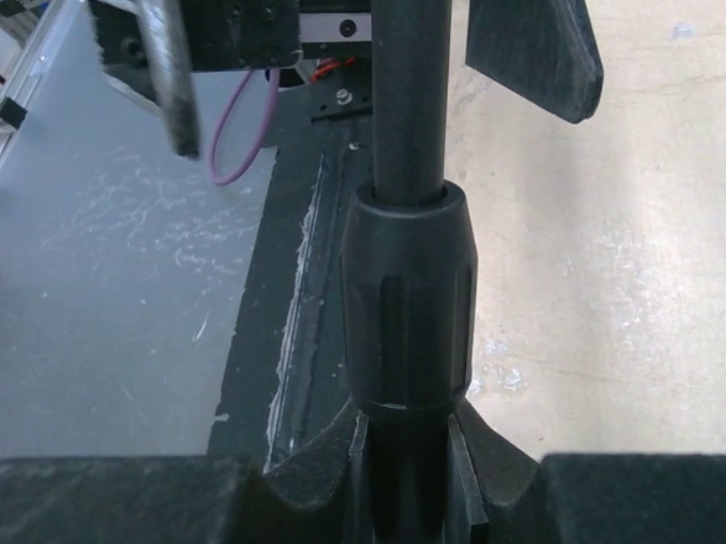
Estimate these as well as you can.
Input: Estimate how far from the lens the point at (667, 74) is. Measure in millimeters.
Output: Around 352 millimeters.
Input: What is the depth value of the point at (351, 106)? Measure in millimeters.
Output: The point at (351, 106) sits about 457 millimeters away.
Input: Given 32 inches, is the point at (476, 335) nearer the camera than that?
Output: Yes.
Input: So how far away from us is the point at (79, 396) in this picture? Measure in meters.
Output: 0.444 meters from the camera.
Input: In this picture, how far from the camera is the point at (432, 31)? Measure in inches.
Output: Looks like 3.1 inches.
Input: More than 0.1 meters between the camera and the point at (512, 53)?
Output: Yes.
